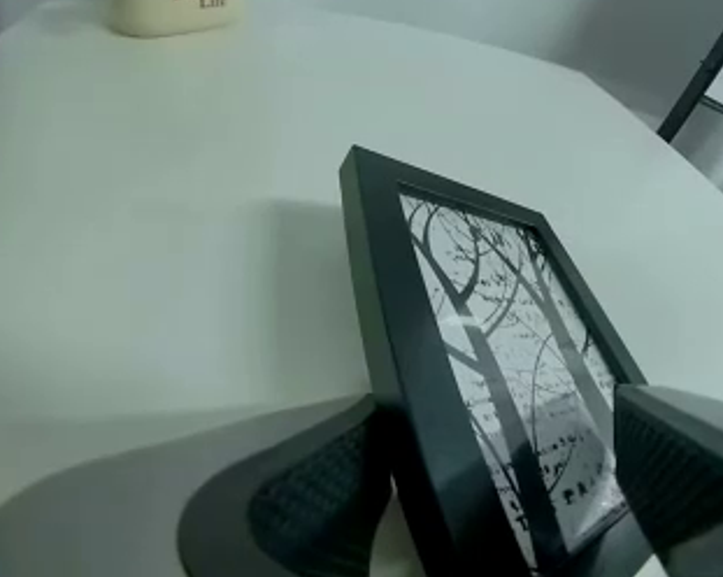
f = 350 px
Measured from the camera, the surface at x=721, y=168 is 104.5 cm away.
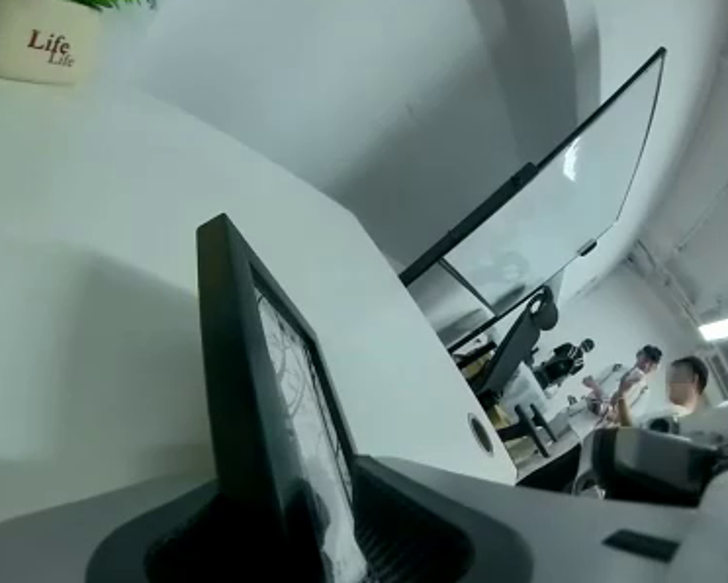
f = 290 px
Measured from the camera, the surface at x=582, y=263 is 252.3 cm away.
